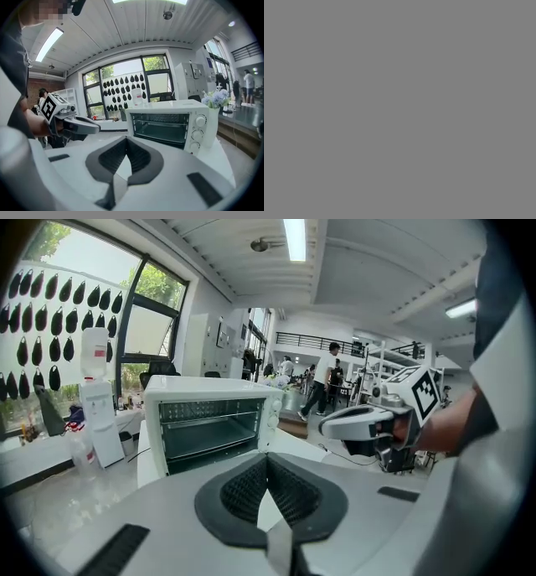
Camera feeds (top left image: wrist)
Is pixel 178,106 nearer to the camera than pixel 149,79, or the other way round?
Pixel 178,106
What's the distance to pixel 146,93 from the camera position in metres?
2.20 m
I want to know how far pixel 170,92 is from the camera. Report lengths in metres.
2.13 m
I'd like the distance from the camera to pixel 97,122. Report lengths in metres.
2.21 m
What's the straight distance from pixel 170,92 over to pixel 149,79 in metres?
0.90 m
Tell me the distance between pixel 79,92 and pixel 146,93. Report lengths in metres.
2.63 m
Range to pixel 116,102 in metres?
2.37 m
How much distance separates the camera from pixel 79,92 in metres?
2.12 m
